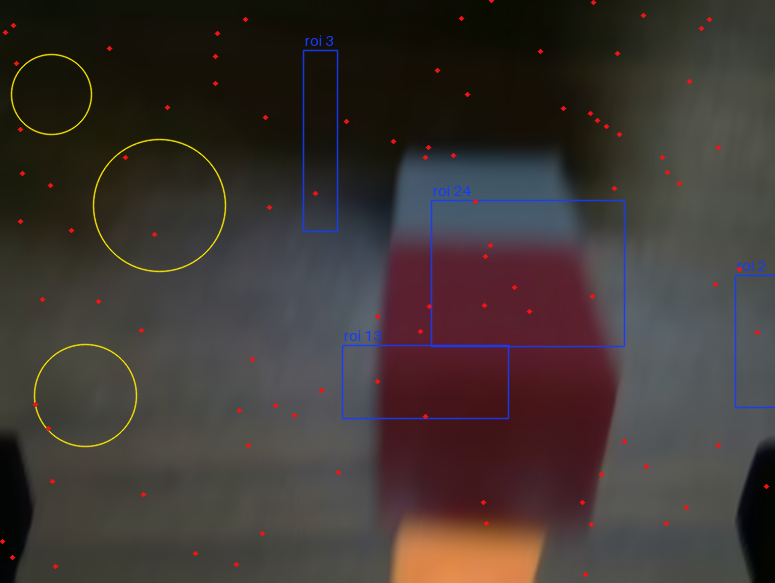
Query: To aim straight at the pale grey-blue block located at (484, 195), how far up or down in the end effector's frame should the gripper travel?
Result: 2.8 centimetres up
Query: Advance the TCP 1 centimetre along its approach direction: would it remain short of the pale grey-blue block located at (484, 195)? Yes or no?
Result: yes
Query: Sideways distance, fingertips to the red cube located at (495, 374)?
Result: 1.3 centimetres right
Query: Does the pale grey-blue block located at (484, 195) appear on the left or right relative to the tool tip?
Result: right
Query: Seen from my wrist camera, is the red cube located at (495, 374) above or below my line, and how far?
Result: 2.6 centimetres up
